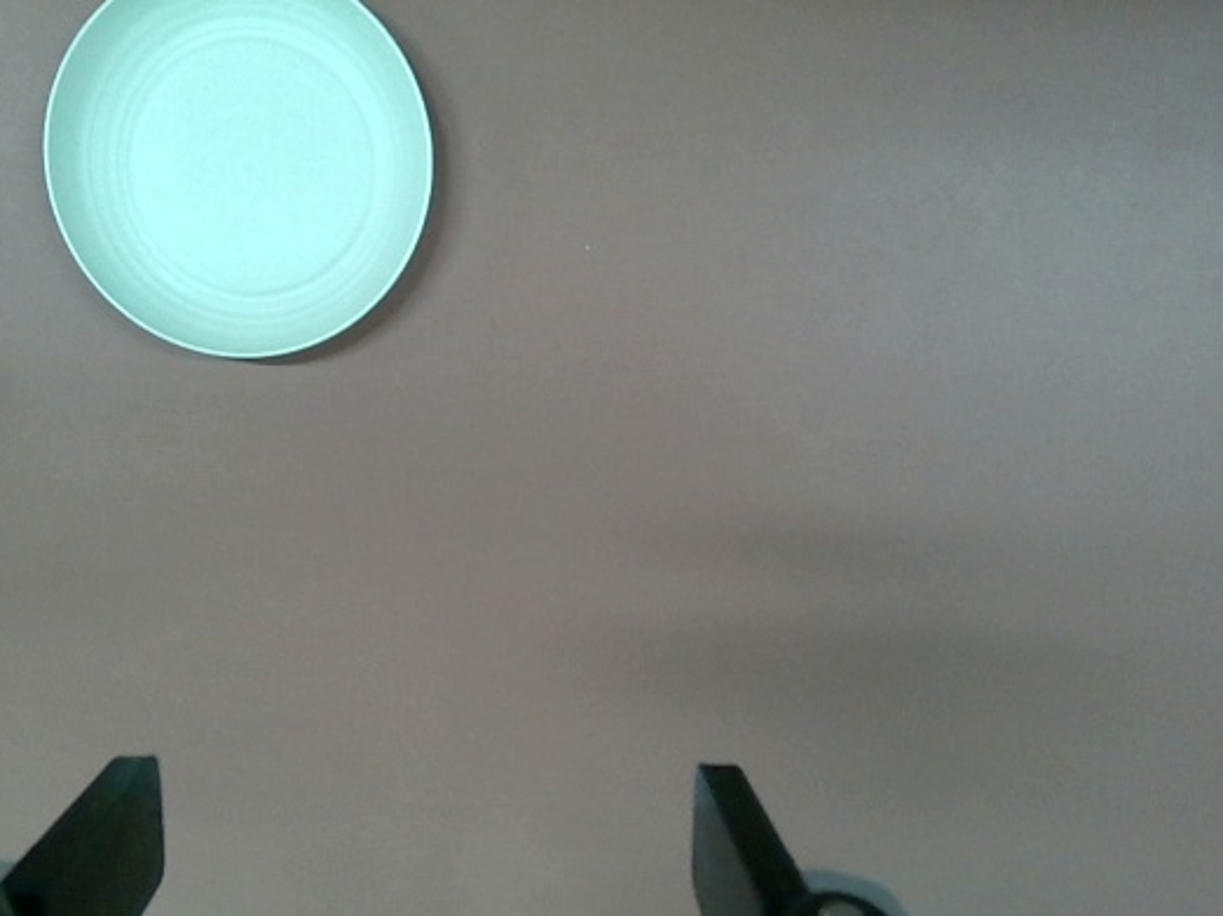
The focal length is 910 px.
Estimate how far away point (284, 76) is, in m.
0.541
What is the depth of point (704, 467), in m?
0.576
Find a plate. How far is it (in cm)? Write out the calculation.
Position in the image: (237, 139)
Endpoints: (45, 155), (432, 155)
Size in pixels = 432 - 45 = 387 px
Real size: about 23.0 cm
Depth = focal length * real size / size in pixels = 910 * 23.0 / 387 = 54.1 cm
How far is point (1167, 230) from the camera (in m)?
0.551
